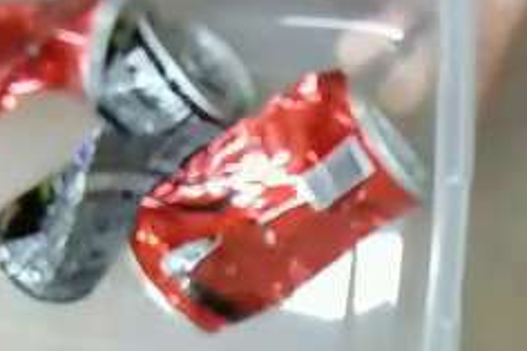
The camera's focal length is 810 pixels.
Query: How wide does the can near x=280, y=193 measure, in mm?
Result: I'd estimate 55 mm.
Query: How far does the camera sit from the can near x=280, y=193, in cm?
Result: 25.5 cm.
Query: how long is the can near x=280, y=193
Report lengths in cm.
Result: Roughly 9.3 cm at its longest.
